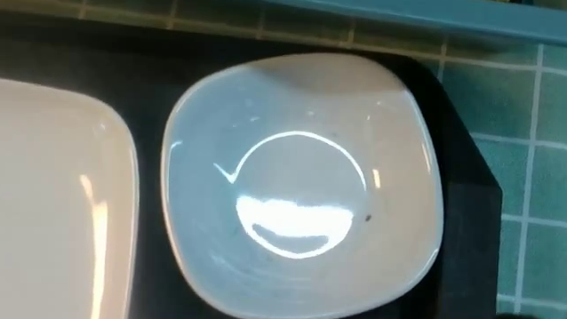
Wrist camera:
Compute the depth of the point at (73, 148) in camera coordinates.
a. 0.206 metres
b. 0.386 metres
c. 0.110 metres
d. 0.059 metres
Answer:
b.
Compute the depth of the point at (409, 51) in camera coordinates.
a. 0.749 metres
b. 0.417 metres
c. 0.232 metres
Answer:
b.
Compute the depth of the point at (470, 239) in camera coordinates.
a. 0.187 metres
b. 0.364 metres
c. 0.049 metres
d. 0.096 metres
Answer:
b.
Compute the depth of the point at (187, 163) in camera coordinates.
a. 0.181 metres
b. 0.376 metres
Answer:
b.
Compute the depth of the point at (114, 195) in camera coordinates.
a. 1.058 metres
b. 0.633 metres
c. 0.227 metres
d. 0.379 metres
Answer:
d.
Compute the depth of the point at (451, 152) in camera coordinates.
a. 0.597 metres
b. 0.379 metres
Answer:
b.
